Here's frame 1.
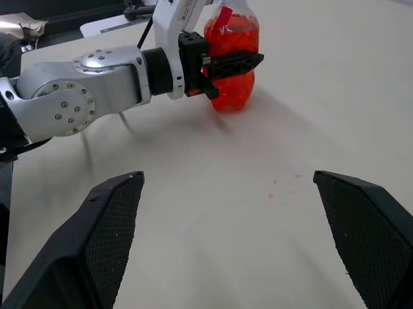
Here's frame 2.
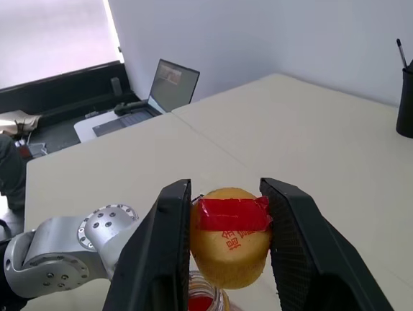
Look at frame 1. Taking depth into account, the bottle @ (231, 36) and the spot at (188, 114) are 5 inches apart.
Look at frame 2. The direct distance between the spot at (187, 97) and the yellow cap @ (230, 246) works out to 36 inches.
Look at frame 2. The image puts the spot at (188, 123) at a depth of 28 inches.
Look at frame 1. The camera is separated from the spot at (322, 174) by 4 inches.
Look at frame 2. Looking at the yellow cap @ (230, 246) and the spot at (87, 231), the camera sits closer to the yellow cap @ (230, 246).
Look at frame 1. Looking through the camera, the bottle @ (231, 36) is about 11 inches away.
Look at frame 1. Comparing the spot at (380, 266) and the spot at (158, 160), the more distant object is the spot at (158, 160).
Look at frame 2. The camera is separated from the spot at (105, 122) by 45 inches.
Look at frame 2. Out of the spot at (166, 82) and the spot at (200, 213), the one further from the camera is the spot at (166, 82).
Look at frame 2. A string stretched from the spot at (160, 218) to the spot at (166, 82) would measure 42 inches.
